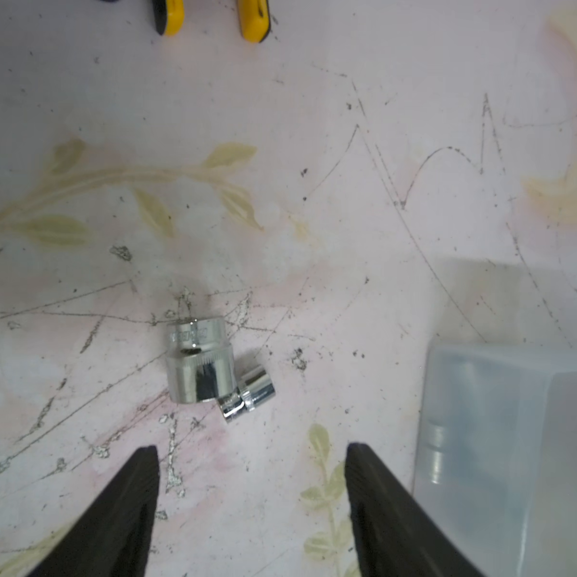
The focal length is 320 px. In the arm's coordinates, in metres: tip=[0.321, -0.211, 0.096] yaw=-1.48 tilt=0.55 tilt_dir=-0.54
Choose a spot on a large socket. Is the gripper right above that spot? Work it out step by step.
Large socket: at (193, 368)
Where the gripper would land: (215, 403)
Error right in the image ≈ -0.009 m
Error up in the image ≈ 0.015 m
Image right, in the arm's axes = (cos(yaw), sin(yaw)) = (cos(-1.48), sin(-1.48)) = (0.091, -0.996)
Image up, in the arm's axes = (-sin(yaw), cos(yaw)) = (0.996, 0.091)
Move = error right * image right + error up * image up = -0.009 * (0.091, -0.996) + 0.015 * (0.996, 0.091) = (0.014, 0.010) m
Target = tip + move = (0.321, -0.211) + (0.014, 0.010) = (0.335, -0.201) m
Distance to move = sqrt(0.014^2 + 0.010^2) = 0.017 m
Lined up (within 0.02 m)? 0.017 < 0.02, so yes
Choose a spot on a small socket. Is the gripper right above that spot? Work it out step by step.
Small socket: at (249, 394)
Where the gripper would land: (215, 403)
Error right in the image ≈ 0.021 m
Error up in the image ≈ -0.005 m (measured parallel to the ground, though from here the point appears above the landing spot)
Image right, in the arm's axes = (cos(yaw), sin(yaw)) = (cos(-1.48), sin(-1.48)) = (0.091, -0.996)
Image up, in the arm's axes = (-sin(yaw), cos(yaw)) = (0.996, 0.091)
Move = error right * image right + error up * image up = 0.021 * (0.091, -0.996) + (-0.005) * (0.996, 0.091) = (-0.003, -0.021) m
Target = tip + move = (0.321, -0.211) + (-0.003, -0.021) = (0.318, -0.232) m
Distance to move = sqrt((-0.003)^2 + (-0.021)^2) = 0.021 m
Lined up (within 0.02 m)? 0.021 >= 0.02, so no
